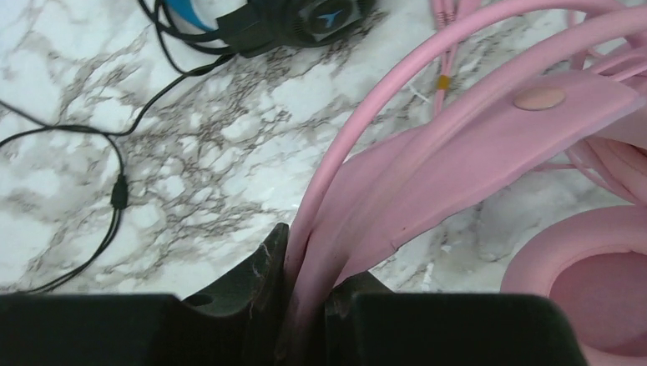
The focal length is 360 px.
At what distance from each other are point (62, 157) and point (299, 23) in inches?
11.71

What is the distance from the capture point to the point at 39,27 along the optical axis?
37.7 cm

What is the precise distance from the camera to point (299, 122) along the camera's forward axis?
1.085 feet

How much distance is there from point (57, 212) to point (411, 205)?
42.6 centimetres

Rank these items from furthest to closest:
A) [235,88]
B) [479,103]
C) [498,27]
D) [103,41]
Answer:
1. [103,41]
2. [235,88]
3. [498,27]
4. [479,103]

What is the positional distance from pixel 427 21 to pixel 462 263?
21.0 centimetres

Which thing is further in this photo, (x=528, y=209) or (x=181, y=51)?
(x=181, y=51)

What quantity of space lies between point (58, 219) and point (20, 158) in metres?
0.08

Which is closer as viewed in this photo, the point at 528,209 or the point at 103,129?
the point at 528,209

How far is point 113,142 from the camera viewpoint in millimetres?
357

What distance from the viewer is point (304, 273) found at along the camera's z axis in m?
0.09

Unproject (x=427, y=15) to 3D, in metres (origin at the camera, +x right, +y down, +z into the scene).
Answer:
(0.089, -0.143, 0.306)

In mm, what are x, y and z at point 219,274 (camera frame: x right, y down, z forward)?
(-101, 90, 352)

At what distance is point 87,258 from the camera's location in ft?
1.24

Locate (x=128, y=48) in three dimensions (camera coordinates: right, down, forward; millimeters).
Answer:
(-194, -134, 359)

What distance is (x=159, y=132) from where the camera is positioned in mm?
356

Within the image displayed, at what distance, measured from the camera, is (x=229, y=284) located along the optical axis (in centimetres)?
8.4

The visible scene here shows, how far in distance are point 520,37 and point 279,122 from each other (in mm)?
216

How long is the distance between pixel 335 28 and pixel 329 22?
1.1 cm

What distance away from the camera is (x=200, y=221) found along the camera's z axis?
353 mm

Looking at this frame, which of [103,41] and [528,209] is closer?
[528,209]

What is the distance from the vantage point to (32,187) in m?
0.39

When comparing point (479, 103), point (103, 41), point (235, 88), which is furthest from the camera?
point (103, 41)
